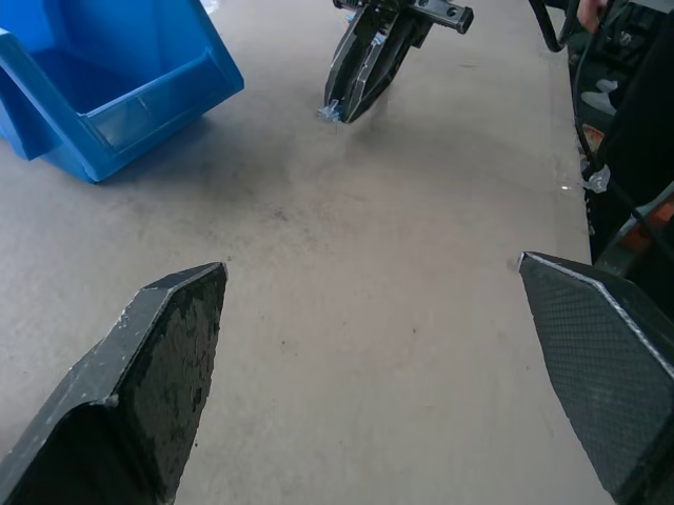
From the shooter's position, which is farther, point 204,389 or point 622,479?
point 204,389

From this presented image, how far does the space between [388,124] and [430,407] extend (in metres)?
0.210

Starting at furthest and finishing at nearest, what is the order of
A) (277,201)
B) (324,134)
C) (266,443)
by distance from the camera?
(324,134), (277,201), (266,443)

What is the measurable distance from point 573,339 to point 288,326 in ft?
0.424

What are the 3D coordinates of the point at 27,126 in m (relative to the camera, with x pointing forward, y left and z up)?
(0.196, 0.147, 0.061)

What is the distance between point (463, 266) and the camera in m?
0.228

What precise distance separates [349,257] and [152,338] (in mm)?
162

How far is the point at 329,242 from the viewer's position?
227mm

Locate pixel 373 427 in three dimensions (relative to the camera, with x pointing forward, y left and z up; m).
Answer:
(0.163, -0.014, -0.068)

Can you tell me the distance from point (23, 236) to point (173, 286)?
178mm

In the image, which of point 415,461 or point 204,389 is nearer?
point 204,389

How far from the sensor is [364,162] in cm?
27.6

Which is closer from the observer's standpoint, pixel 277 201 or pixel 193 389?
pixel 193 389

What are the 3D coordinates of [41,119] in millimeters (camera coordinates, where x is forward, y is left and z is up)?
(198, 142, 65)

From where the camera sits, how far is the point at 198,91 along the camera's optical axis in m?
0.249

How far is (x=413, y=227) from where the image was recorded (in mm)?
243

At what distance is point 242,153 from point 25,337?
0.514 feet

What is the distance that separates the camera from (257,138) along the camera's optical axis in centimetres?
28.1

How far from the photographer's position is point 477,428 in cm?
16.6

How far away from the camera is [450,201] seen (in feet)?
0.858

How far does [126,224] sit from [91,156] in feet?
0.123

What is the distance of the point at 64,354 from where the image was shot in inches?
6.58

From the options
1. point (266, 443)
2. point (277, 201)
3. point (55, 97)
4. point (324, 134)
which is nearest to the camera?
point (266, 443)
